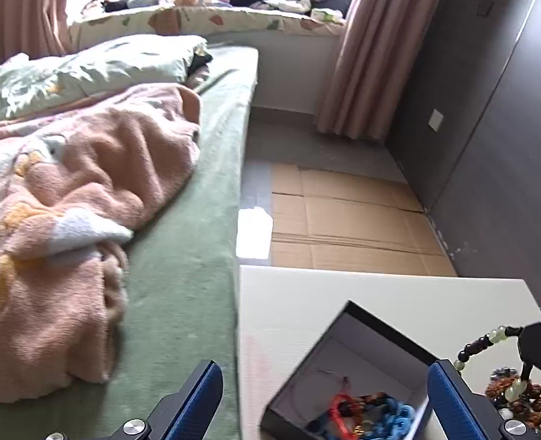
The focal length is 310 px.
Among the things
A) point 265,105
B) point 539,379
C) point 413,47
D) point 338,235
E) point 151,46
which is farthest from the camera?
point 265,105

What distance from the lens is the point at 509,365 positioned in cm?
25.7

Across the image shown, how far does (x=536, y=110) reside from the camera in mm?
657

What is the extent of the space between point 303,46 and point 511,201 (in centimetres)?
124.5

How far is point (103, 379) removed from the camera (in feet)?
0.686

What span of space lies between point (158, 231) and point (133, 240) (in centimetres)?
3.2

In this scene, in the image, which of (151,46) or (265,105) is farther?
(265,105)

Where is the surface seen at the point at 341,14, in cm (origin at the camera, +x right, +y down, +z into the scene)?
(31.0, -112.3, 137.4)

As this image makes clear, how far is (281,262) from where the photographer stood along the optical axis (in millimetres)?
951

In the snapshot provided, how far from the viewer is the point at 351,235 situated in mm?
1091

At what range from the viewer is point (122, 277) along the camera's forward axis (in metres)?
0.286

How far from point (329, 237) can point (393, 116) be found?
1062mm

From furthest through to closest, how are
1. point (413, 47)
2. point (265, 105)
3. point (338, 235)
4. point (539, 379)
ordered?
1. point (265, 105)
2. point (413, 47)
3. point (338, 235)
4. point (539, 379)

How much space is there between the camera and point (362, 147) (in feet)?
5.566

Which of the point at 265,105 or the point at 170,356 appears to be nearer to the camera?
the point at 170,356

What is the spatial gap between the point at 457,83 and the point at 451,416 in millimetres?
1424

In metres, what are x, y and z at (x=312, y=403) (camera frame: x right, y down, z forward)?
(0.031, 0.150, 0.221)

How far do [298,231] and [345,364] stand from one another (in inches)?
32.50

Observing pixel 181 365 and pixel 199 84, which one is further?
pixel 199 84

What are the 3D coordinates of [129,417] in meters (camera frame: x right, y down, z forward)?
(-0.122, 0.147, 0.194)

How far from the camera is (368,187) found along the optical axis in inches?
53.79

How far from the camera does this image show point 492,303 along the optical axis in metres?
0.331

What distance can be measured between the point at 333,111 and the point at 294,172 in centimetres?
46.2
